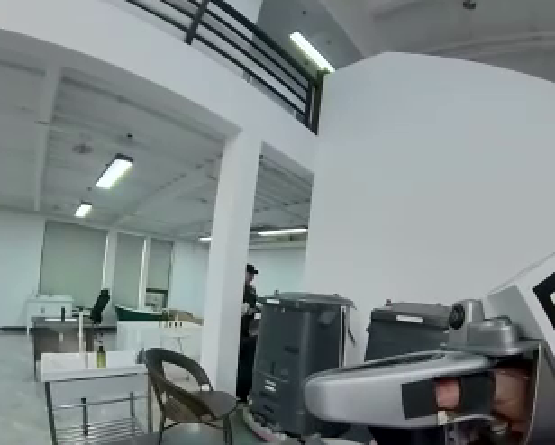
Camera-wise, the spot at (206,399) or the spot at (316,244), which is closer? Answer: the spot at (206,399)
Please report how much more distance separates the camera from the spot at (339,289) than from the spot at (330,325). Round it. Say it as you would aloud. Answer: sixty-eight centimetres
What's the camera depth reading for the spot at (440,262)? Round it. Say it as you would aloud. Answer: one hundred seventy-six centimetres
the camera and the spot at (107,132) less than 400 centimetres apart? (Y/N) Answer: Y
